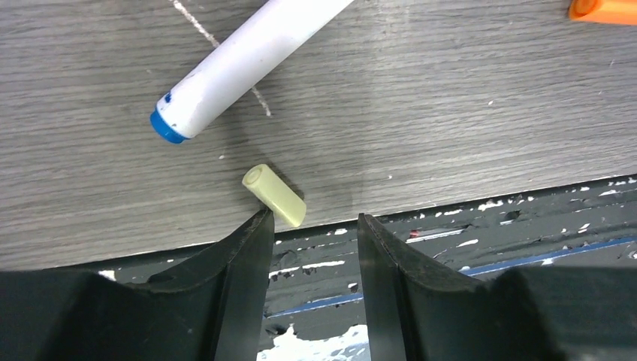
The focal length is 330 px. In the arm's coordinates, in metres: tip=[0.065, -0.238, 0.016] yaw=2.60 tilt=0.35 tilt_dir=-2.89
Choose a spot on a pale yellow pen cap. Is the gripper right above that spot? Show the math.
Pale yellow pen cap: at (261, 182)
Where the gripper would land: (309, 212)
Error right in the image ~ -0.020 m
Error up in the image ~ 0.026 m
Image right, in the arm's axes = (cos(yaw), sin(yaw)) = (cos(2.60), sin(2.60)) = (-0.857, 0.516)
Image up, in the arm's axes = (-sin(yaw), cos(yaw)) = (-0.516, -0.857)
Move = error right * image right + error up * image up = -0.020 * (-0.857, 0.516) + 0.026 * (-0.516, -0.857) = (0.004, -0.033) m
Target = tip + move = (0.065, -0.238) + (0.004, -0.033) = (0.069, -0.271) m
Distance to move = sqrt(0.004**2 + (-0.033)**2) = 0.033 m
Lined up (within 0.02 m)? 0.033 >= 0.02, so no
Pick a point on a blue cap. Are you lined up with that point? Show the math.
Blue cap: at (164, 131)
Where the gripper would land: (309, 212)
Error right in the image ~ -0.049 m
Error up in the image ~ 0.056 m
Image right, in the arm's axes = (cos(yaw), sin(yaw)) = (cos(2.60), sin(2.60)) = (-0.857, 0.516)
Image up, in the arm's axes = (-sin(yaw), cos(yaw)) = (-0.516, -0.857)
Move = error right * image right + error up * image up = -0.049 * (-0.857, 0.516) + 0.056 * (-0.516, -0.857) = (0.013, -0.073) m
Target = tip + move = (0.065, -0.238) + (0.013, -0.073) = (0.078, -0.311) m
Distance to move = sqrt(0.013**2 + (-0.073)**2) = 0.074 m
Lined up (within 0.02 m)? 0.074 >= 0.02, so no
